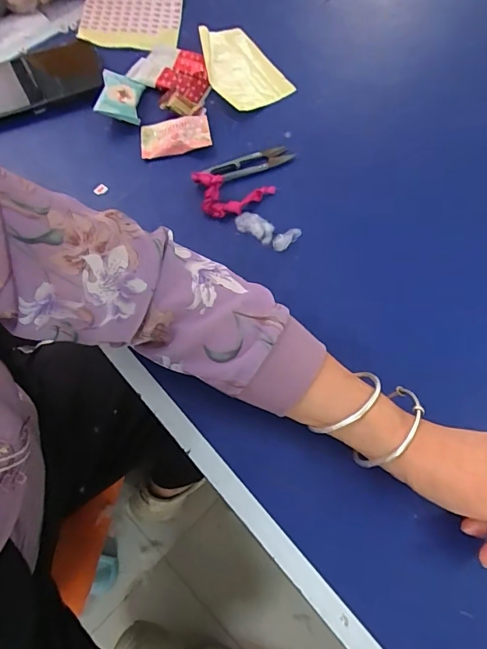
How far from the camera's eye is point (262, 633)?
77.4cm

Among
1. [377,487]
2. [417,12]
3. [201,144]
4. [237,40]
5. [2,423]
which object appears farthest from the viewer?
[417,12]

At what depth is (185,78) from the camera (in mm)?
491

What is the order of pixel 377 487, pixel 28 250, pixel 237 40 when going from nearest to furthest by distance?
pixel 28 250
pixel 377 487
pixel 237 40

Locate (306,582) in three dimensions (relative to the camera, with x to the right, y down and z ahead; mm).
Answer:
(47, 195, 332)

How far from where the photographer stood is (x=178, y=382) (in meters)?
0.388

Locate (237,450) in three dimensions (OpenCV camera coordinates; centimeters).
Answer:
(-0.5, 10.4, 36.4)

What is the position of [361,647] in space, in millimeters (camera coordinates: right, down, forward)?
(85, 233, 317)

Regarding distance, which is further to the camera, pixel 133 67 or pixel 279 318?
pixel 133 67

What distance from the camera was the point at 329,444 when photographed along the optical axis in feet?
1.156

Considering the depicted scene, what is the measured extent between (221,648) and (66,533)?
0.380 m

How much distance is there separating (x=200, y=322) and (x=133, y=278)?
60 mm

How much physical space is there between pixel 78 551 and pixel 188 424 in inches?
13.61

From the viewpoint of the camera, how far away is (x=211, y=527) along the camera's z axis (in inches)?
33.02

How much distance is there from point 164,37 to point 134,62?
1.91 inches

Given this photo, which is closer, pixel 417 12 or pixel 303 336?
pixel 303 336

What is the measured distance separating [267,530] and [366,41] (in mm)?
557

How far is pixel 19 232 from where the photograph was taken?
255mm

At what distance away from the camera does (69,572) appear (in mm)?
574

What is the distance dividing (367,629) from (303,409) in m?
0.165

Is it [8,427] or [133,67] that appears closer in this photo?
[8,427]

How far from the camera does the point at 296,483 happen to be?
353mm

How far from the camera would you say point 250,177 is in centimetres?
45.3
